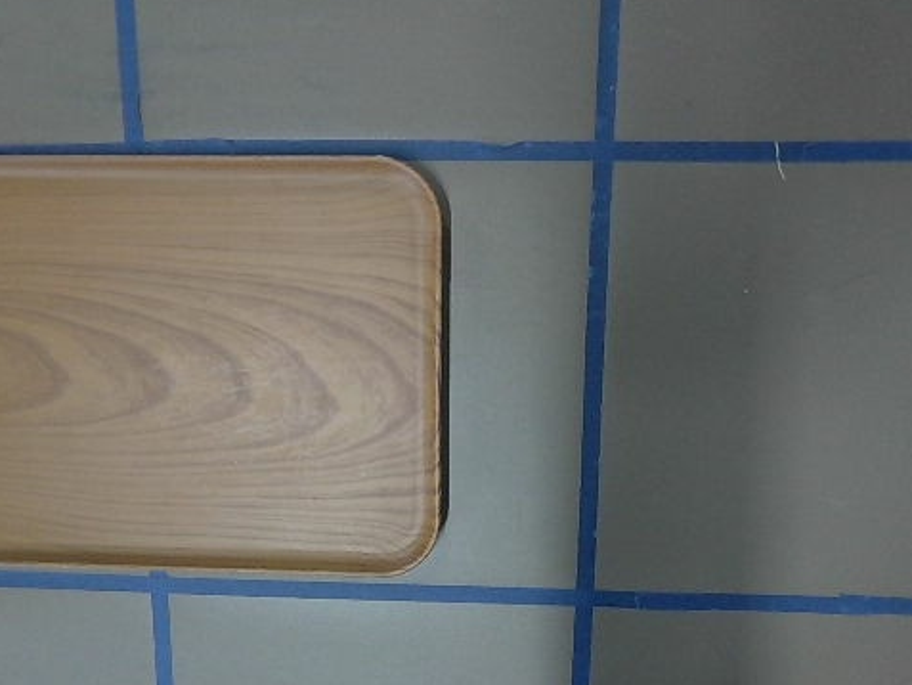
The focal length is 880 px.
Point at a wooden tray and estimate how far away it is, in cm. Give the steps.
Pixel: (152, 358)
Edges: (152, 157), (152, 563)
Apparent size = 563 - 157 = 406 px
Real size ≈ 22.3 cm
Distance from the camera = focal length × real size / apparent size = 880 × 22.3 / 406 = 48.3 cm
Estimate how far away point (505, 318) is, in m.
0.466
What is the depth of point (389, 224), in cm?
45.8
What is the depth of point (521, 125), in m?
0.447
